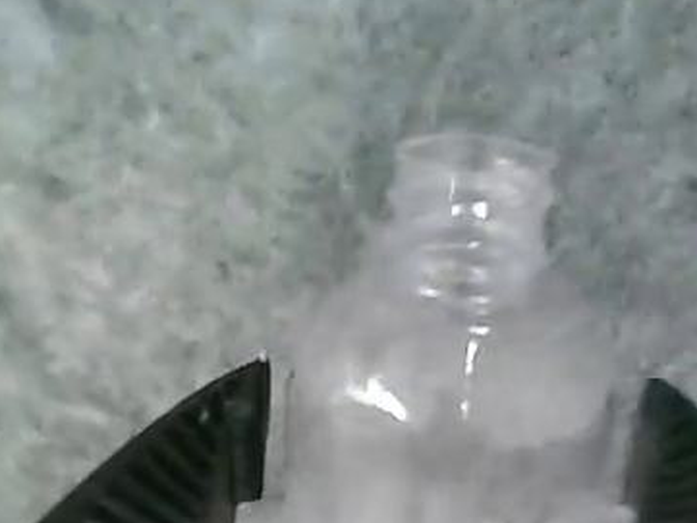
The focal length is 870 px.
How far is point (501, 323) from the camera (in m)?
0.125
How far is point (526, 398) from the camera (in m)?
0.129
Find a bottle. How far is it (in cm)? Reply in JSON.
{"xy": [456, 413], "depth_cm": 13.0}
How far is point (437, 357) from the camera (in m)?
0.127
